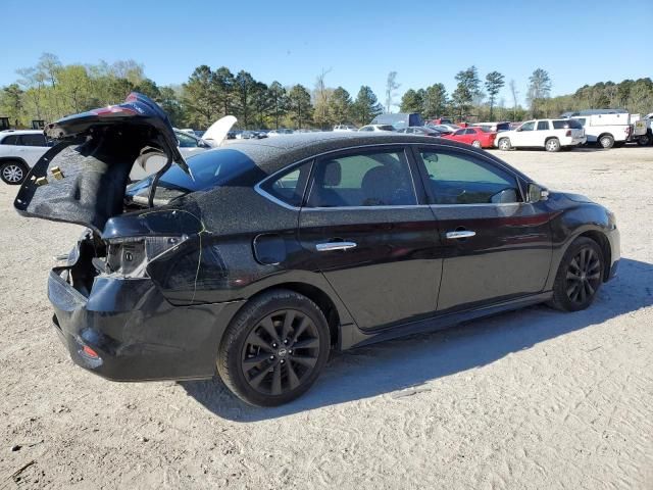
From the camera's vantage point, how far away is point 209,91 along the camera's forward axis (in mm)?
76500

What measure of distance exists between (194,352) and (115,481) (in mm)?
718

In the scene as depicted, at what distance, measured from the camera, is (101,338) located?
2674 mm

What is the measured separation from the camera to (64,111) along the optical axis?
66375 millimetres

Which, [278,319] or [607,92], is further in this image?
[607,92]

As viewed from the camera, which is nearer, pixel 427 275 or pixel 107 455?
pixel 107 455

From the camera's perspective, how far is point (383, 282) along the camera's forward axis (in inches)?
132

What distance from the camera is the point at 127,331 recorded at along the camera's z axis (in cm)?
266

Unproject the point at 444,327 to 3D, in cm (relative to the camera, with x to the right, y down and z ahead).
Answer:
(88, 61, 373)

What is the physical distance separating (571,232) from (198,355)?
330 centimetres

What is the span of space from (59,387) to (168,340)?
1150 mm

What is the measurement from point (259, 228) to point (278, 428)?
116 cm

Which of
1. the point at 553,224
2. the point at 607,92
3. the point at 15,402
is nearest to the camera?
the point at 15,402

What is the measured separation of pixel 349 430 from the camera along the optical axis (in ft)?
9.39

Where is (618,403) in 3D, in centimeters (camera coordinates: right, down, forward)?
(181, 98, 311)

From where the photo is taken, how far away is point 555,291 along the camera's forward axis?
4.41m

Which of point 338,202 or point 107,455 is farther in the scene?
point 338,202

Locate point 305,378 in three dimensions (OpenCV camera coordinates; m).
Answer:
(-0.13, 0.84, 3.16)

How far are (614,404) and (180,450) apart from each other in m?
2.60

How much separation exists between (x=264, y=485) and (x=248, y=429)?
1.60ft

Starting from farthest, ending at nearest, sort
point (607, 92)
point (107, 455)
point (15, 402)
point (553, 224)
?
point (607, 92), point (553, 224), point (15, 402), point (107, 455)

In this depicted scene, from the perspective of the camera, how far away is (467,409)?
3.05 meters

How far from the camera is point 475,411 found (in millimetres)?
3029
